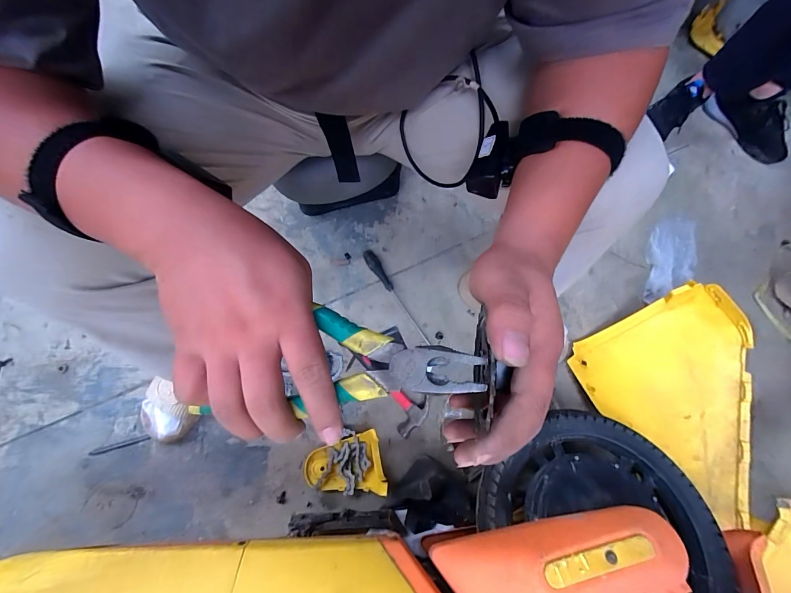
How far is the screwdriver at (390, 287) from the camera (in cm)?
79.8
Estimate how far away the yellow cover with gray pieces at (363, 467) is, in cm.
68.8
